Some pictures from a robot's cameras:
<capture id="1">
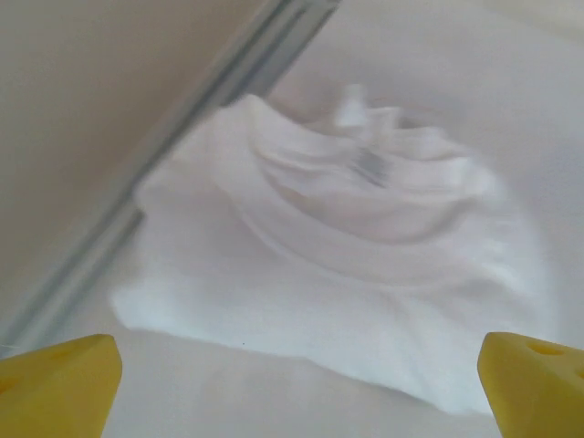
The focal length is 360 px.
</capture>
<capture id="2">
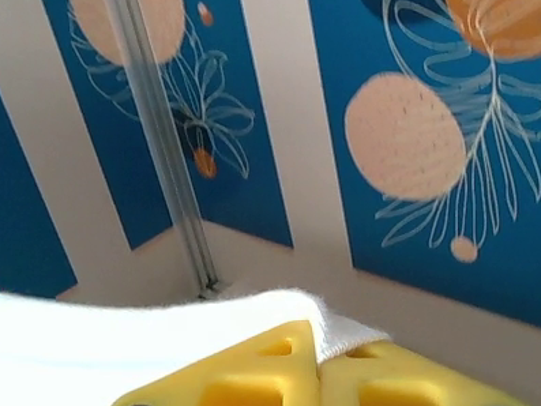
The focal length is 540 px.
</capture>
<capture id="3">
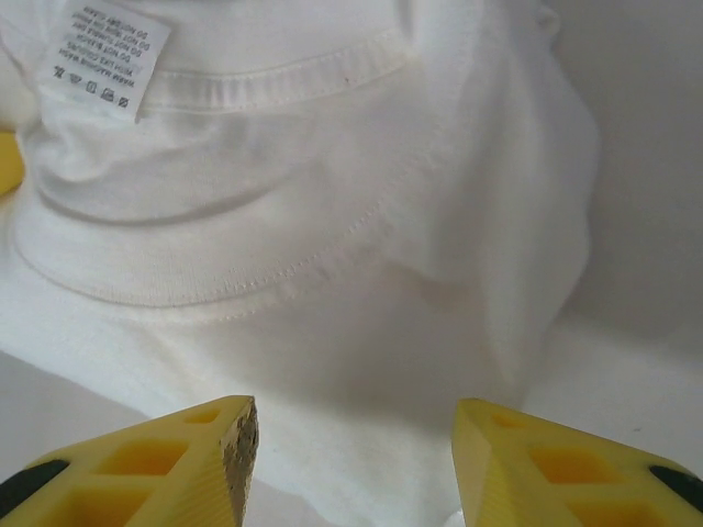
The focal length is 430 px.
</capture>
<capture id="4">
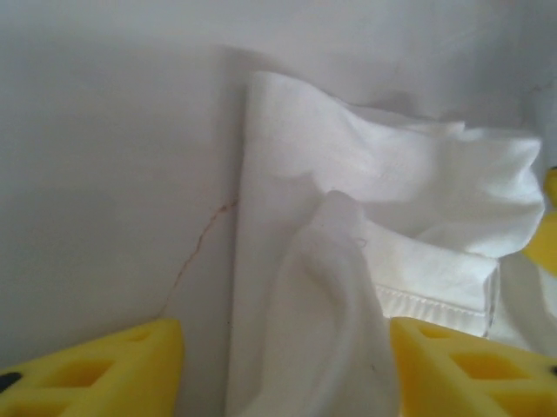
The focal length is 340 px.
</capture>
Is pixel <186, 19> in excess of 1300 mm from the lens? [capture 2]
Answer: no
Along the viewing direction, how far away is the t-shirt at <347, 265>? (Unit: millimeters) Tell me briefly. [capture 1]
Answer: I'd say 194 mm.
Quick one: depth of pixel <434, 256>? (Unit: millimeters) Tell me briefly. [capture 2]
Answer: The depth is 697 mm.
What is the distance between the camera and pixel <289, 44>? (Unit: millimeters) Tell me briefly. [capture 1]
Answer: It's about 355 mm away.
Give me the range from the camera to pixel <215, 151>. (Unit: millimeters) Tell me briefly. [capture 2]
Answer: Depth: 938 mm.
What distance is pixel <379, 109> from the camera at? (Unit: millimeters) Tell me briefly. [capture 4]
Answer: 141 mm.
